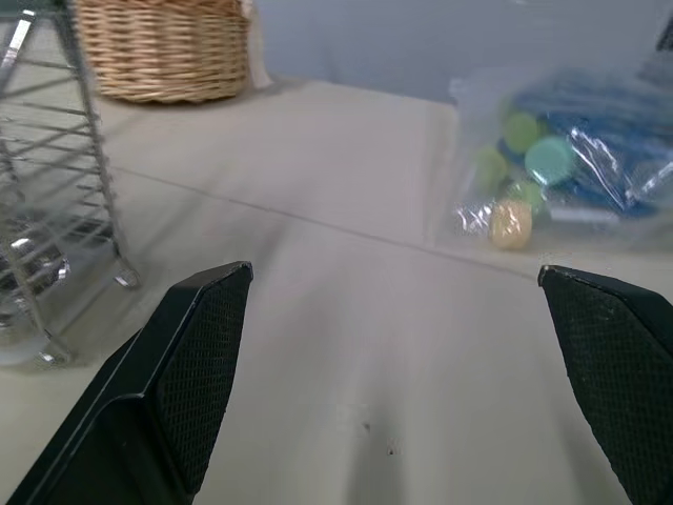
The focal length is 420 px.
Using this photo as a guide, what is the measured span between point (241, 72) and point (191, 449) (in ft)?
1.830

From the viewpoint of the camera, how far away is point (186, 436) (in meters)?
0.065

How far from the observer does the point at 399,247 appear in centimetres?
29.9

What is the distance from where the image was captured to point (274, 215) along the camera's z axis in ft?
1.050

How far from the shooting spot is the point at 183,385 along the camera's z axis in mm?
64

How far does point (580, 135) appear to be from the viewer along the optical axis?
0.310 meters

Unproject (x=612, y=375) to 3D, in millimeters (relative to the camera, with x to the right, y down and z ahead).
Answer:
(51, 22, 74)

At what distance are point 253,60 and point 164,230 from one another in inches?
15.12

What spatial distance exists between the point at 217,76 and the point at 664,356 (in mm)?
539

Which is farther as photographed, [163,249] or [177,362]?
[163,249]

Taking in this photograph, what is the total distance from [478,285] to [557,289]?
183mm

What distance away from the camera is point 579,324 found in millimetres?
85

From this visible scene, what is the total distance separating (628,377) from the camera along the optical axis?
7.0cm

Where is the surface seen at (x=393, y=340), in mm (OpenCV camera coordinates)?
(33, 47, 220)

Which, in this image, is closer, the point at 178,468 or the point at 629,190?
the point at 178,468

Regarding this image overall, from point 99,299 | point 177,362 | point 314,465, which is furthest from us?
point 99,299

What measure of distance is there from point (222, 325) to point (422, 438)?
0.419 feet

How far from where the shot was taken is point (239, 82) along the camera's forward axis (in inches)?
21.57

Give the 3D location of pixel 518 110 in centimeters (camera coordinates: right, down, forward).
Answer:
(15.2, -11.5, 33.3)

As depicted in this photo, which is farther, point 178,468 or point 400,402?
point 400,402

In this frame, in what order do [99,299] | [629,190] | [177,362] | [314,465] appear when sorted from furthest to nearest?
[629,190] > [99,299] > [314,465] > [177,362]

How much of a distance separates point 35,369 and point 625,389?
0.215m

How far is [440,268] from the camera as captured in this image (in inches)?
11.12
